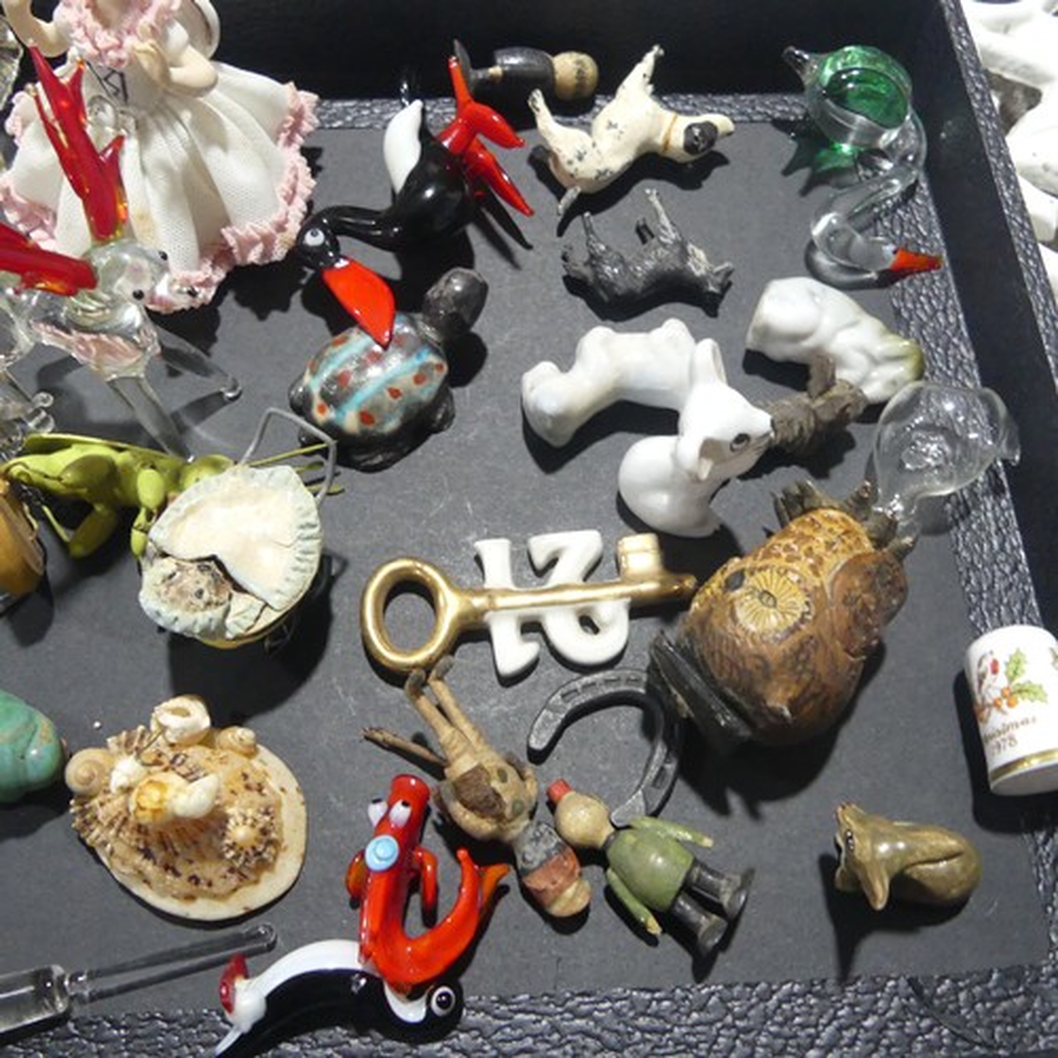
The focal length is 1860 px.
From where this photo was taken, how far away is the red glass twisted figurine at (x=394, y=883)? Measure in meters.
About 0.292 m.
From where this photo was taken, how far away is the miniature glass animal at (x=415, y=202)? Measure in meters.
About 0.343 m.
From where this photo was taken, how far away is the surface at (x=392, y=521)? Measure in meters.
About 0.338 m.
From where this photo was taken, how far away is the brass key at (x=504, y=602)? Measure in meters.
About 0.322 m.
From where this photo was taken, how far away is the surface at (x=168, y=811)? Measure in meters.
About 0.290 m.
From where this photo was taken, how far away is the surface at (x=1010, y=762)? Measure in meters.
About 0.305 m.
